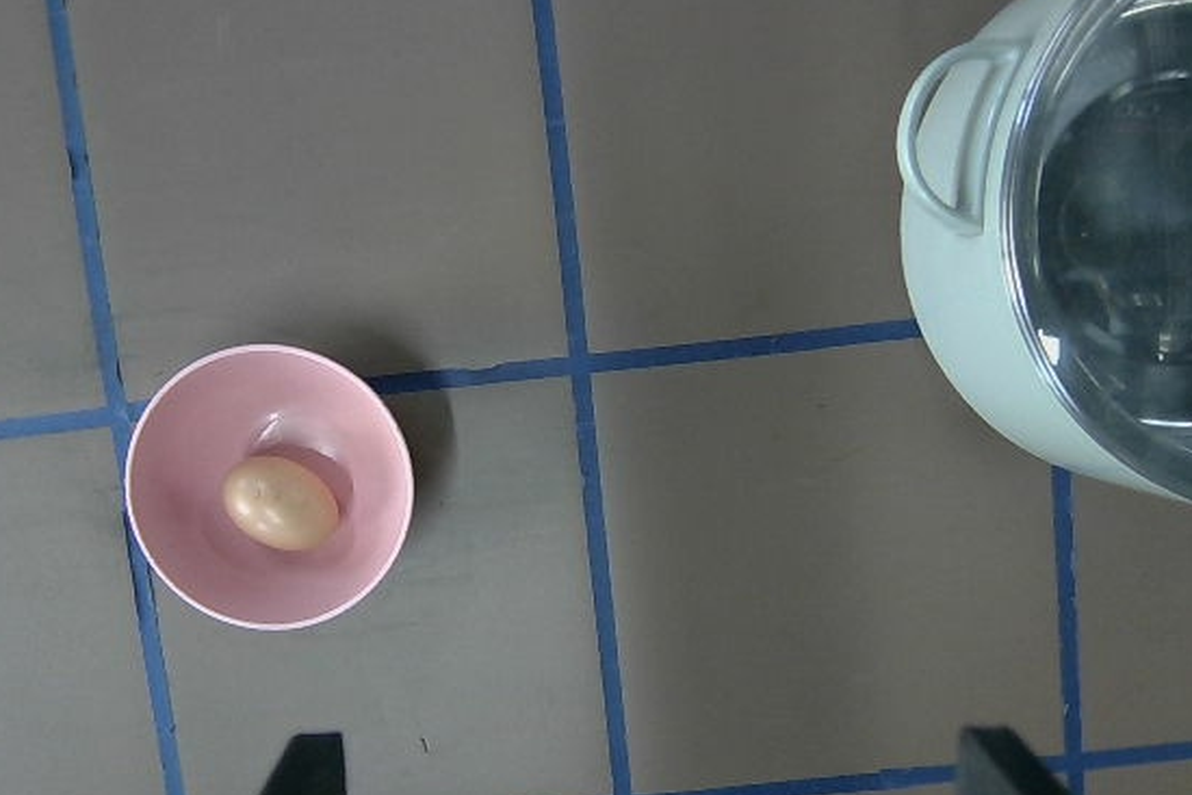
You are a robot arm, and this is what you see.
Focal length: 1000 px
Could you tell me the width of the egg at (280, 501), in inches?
2.1
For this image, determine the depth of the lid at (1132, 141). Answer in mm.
455
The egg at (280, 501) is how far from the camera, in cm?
48.9
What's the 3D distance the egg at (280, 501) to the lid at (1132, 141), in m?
0.432
